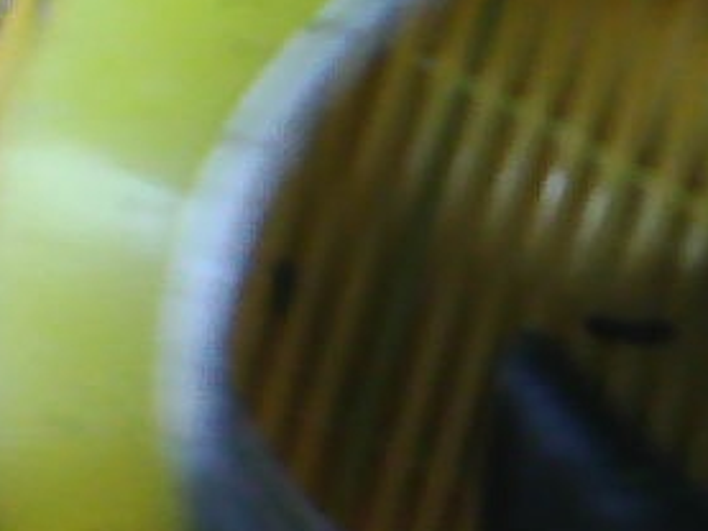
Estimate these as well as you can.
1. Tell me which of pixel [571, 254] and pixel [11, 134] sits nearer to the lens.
pixel [11, 134]
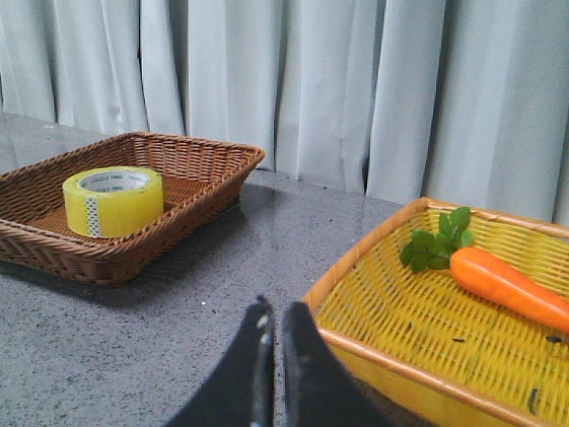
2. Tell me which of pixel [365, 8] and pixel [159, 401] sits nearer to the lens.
pixel [159, 401]
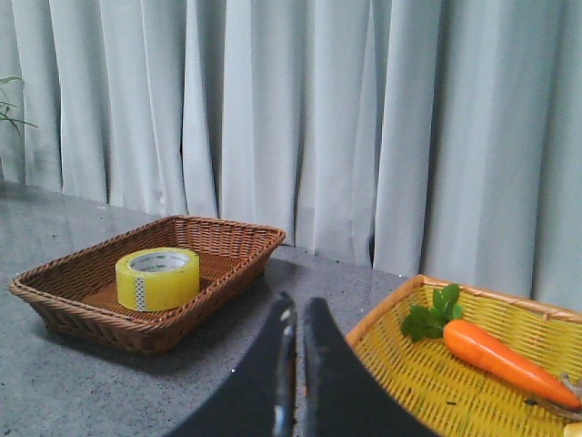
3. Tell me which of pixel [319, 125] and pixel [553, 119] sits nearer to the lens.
pixel [553, 119]
